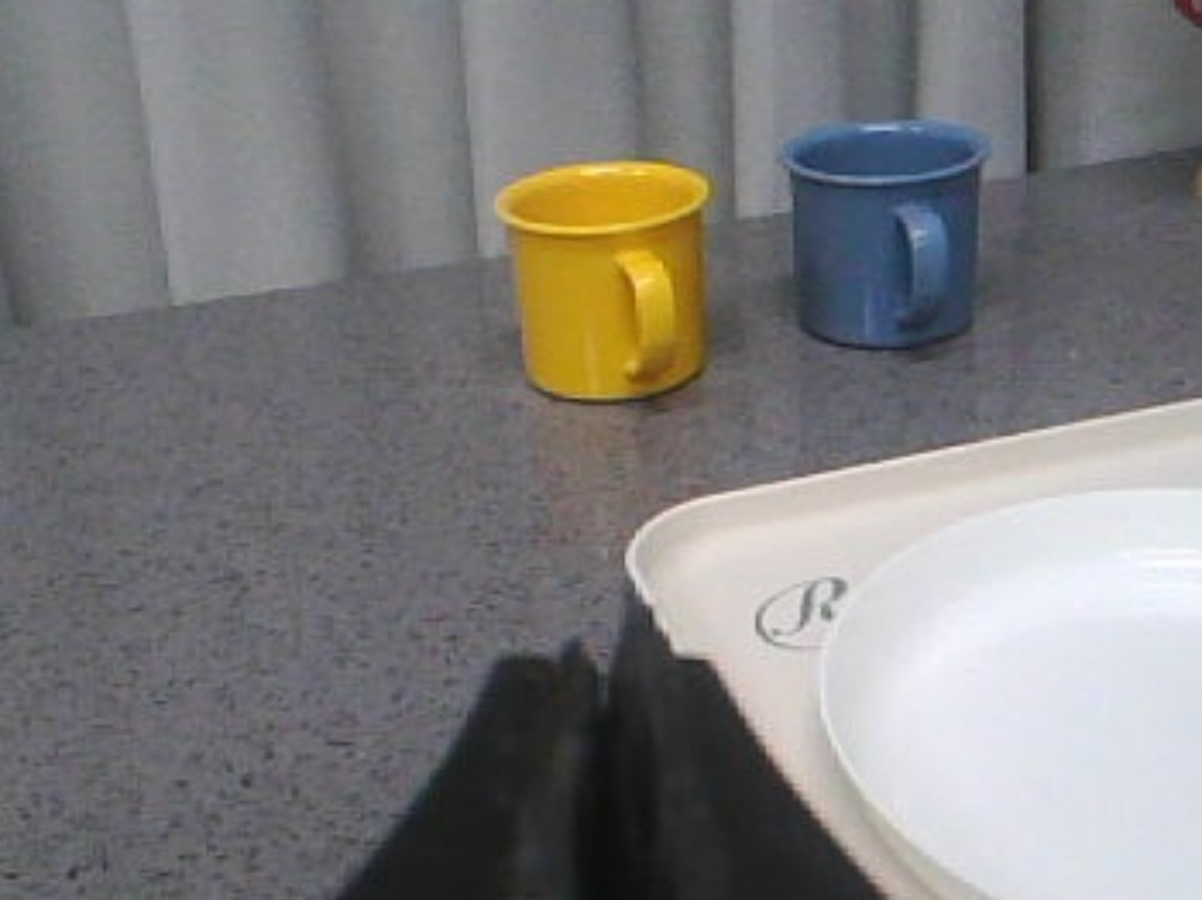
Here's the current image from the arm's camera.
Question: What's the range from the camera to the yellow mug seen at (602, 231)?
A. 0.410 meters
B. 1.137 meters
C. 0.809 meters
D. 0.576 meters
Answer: D

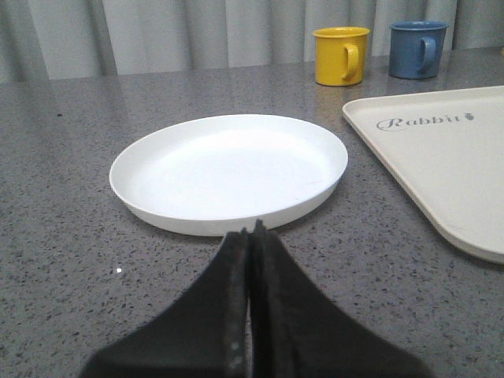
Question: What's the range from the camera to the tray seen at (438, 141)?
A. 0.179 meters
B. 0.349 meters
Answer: B

